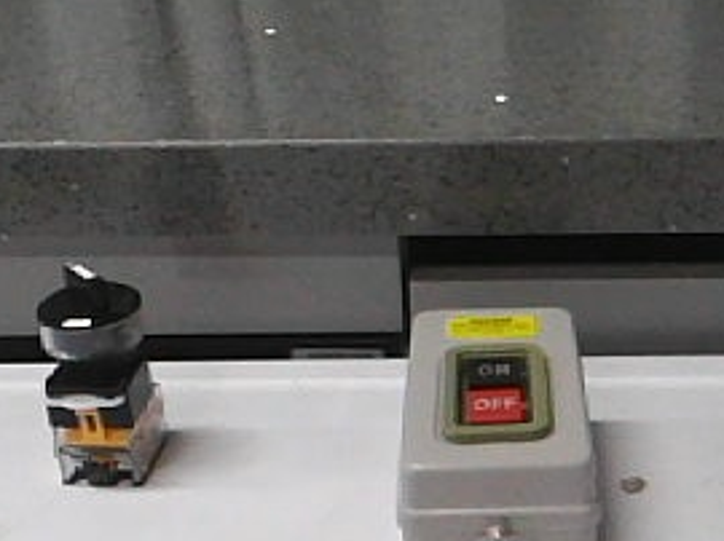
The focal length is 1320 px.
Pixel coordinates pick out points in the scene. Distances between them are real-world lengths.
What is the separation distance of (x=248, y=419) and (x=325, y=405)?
30mm

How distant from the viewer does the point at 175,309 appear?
54.6 centimetres

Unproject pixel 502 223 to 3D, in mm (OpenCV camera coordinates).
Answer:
(54, -18, 499)

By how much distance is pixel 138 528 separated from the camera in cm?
44.1

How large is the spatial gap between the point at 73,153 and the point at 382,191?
0.383 ft

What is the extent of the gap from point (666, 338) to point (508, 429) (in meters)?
0.168

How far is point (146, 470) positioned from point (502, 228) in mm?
158

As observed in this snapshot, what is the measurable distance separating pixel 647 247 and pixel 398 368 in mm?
110

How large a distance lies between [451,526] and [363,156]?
0.165 meters

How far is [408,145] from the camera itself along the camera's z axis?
0.491m

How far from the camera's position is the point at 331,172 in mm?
499

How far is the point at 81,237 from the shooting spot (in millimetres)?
523

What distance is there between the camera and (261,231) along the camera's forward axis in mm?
512

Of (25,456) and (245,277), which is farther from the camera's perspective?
(245,277)

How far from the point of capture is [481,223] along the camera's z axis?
50.1 centimetres

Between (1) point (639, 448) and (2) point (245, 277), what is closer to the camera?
(1) point (639, 448)

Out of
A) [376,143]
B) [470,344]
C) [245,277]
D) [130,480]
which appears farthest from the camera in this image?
[245,277]

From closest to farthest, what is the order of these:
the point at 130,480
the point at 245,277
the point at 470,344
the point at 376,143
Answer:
1. the point at 470,344
2. the point at 130,480
3. the point at 376,143
4. the point at 245,277

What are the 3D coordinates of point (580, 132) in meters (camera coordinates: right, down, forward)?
(0.082, -0.052, 0.492)

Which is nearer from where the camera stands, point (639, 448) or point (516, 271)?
point (639, 448)

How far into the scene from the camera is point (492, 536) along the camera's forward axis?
0.381 m

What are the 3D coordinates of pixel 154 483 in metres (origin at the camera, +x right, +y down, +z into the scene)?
(-0.073, 0.075, 0.466)

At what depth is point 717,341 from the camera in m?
0.528
